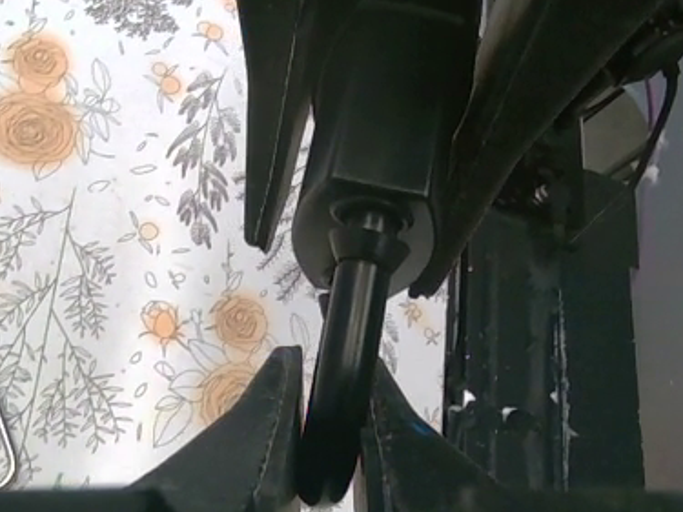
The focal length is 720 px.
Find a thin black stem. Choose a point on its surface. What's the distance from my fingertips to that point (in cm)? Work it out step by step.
Where the fingertips would meet: at (328, 364), depth ≈ 14.9 cm
Thin black stem: at (346, 363), depth ≈ 10.9 cm
Ahead = object depth - fingertip depth = 10.9 - 14.9 = -4.0 cm
Right of the fingertips ≈ 0.3 cm
Down from the fingertips ≈ -0.5 cm
Distance = sqrt(ahead^2 + right^2 + down^2) = sqrt((-4.0)^2 + 0.3^2 + (-0.5)^2) = 4.0 cm
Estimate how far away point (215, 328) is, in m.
0.350
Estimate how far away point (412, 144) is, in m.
0.111
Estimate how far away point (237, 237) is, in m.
0.372
